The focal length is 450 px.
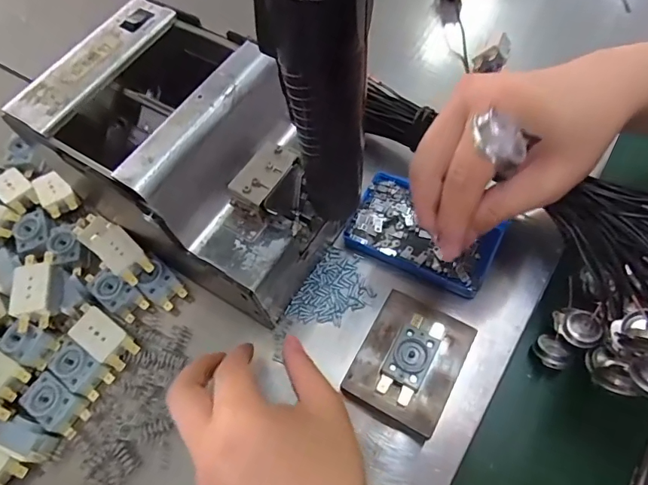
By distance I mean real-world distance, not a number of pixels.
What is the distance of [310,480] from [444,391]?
10.3 cm

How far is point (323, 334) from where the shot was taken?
1.107 ft

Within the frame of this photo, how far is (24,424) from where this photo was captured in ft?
0.994

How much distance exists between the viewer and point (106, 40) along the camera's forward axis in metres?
0.289

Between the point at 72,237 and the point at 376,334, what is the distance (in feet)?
0.865

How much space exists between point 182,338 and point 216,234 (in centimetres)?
10.1

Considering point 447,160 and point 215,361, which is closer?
point 447,160

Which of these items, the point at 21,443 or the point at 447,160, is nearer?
the point at 447,160

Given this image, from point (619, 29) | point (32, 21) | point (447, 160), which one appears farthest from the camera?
point (619, 29)

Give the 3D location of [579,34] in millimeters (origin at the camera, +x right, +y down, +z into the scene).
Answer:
(365, -297, 637)

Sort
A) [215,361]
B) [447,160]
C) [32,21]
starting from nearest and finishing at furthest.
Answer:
[447,160] → [215,361] → [32,21]

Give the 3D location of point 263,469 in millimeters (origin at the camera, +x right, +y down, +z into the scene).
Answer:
(-31, 117, 230)

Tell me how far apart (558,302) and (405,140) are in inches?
6.99

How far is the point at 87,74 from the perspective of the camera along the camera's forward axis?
273mm

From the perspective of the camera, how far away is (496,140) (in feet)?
0.529

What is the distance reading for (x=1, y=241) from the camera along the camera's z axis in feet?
1.245

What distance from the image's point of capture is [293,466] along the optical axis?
0.770ft

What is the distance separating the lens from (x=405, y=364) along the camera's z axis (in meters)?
0.287

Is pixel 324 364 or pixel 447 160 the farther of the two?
pixel 324 364

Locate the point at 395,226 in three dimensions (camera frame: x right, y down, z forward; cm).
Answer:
(5.9, -1.3, 36.9)

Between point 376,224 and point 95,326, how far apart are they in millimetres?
230

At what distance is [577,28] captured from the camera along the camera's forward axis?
62.9 centimetres

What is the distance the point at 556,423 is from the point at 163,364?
0.951ft
